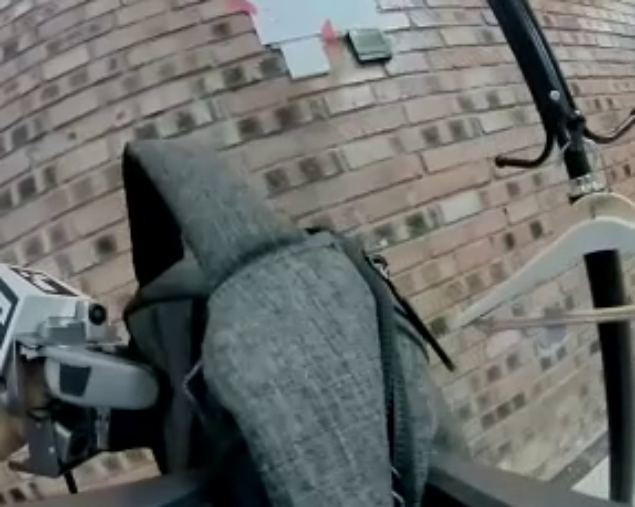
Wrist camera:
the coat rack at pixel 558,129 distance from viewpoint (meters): 0.37
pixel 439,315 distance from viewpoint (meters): 0.74
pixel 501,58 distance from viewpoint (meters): 0.80
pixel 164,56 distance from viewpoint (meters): 0.66
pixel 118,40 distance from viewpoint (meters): 0.64
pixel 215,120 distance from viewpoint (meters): 0.67
